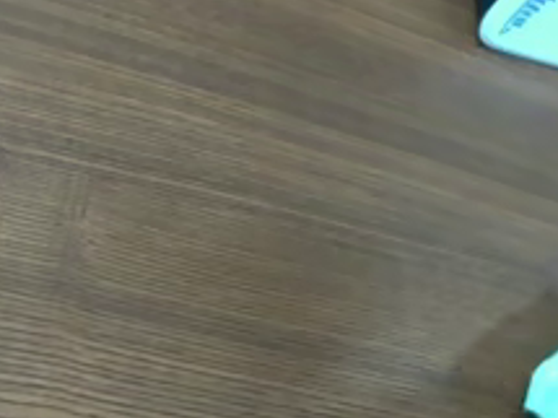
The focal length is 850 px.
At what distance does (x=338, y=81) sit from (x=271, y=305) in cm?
11.2

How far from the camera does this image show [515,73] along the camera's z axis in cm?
42.6

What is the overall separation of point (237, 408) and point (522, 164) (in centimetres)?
19.1

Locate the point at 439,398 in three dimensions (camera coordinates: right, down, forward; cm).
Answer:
(6.5, 7.7, 34.1)

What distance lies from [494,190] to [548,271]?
44mm

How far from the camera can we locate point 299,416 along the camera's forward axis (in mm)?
313

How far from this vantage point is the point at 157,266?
1.020 ft

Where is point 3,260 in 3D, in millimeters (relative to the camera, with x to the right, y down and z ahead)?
(-95, 18, 288)

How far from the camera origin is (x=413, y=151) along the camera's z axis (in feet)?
1.250

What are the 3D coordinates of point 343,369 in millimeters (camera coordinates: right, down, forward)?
(25, 63, 328)

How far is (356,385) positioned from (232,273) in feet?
0.214

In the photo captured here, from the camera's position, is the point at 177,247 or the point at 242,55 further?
the point at 242,55

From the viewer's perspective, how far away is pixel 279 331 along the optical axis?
0.322 m

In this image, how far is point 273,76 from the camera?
1.195ft

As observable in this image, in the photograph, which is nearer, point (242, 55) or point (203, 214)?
point (203, 214)

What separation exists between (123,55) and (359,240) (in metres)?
0.122

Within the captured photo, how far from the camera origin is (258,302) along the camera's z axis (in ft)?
1.060

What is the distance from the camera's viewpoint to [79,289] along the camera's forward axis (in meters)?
0.296

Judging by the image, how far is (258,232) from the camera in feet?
1.097

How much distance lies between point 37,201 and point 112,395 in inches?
2.93
